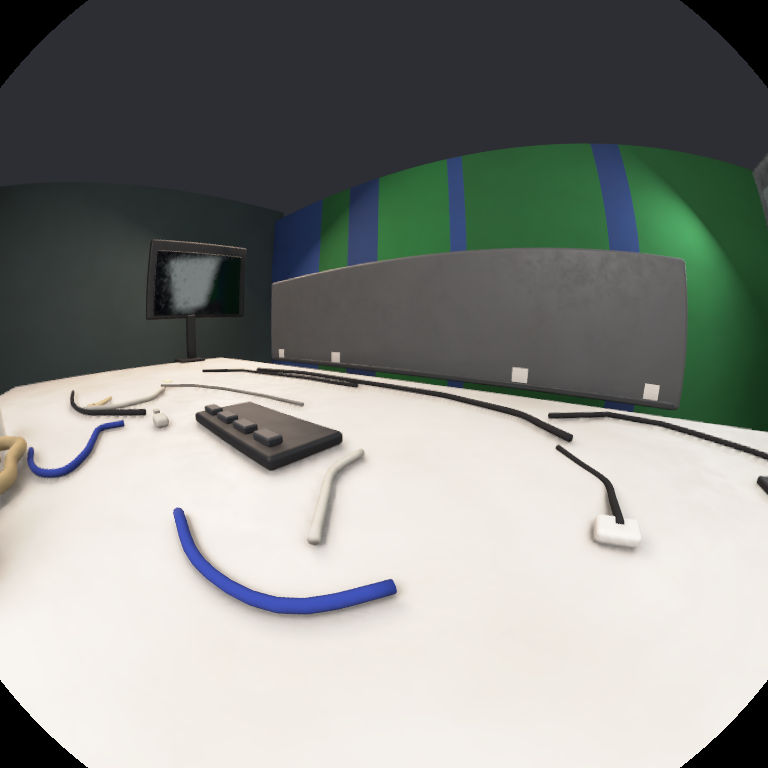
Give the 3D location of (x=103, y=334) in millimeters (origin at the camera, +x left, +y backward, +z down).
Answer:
(2425, -1671, -428)

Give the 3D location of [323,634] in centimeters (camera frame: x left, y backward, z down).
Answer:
(3.7, -12.9, 15.2)

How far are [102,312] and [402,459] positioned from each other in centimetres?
283.9

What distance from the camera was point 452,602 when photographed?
156 mm

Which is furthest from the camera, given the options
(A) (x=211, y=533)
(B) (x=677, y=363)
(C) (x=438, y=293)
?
(C) (x=438, y=293)

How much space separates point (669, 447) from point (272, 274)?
3560 millimetres

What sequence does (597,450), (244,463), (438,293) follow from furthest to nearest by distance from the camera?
(438,293)
(597,450)
(244,463)

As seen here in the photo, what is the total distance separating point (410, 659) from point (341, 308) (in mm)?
1323

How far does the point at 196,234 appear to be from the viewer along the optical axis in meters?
2.23

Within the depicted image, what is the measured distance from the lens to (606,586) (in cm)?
13.8

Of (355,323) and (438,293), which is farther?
(355,323)

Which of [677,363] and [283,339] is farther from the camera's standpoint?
[283,339]

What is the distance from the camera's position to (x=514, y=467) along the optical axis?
360mm

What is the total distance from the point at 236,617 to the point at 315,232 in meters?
3.01

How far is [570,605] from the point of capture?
13.2 cm

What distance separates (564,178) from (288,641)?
2209 millimetres

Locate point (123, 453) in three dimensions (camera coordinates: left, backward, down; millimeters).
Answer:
(415, -325, 111)

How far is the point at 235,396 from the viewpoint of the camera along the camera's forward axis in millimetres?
742

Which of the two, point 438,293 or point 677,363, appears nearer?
point 677,363

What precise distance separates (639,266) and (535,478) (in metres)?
0.81

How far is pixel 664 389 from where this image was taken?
1.978 feet

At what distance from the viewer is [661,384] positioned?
0.61 m

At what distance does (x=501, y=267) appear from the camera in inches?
34.45
